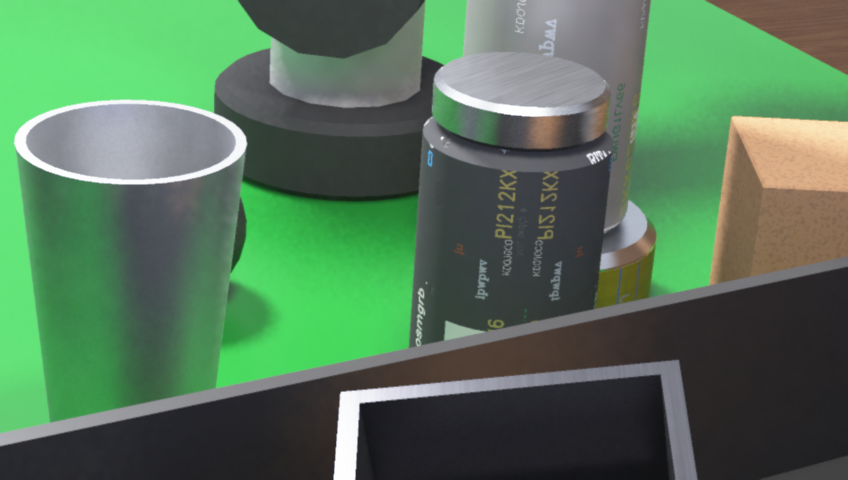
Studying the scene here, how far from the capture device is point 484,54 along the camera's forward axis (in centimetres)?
66.0

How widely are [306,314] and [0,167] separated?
18.7 centimetres

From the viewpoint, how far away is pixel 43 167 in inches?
21.86

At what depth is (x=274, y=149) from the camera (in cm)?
82.3

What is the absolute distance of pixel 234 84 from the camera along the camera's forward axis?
0.851m

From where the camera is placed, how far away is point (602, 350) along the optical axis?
576 millimetres

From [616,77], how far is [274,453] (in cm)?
22.8

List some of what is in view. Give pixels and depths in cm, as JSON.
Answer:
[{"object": "cup", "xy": [129, 248], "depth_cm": 55.8}]

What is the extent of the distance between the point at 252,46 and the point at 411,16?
0.228m

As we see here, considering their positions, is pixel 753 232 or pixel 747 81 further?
pixel 747 81

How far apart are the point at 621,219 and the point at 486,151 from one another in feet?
0.391

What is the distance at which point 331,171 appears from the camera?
2.690 ft

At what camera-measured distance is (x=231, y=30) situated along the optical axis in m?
1.030

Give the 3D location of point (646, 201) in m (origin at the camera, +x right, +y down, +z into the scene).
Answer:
(0.097, -0.017, 0.850)

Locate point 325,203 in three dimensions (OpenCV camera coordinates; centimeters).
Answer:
(-4.2, -1.5, 82.6)

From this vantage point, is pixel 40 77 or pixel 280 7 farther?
pixel 40 77

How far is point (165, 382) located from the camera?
0.584 meters
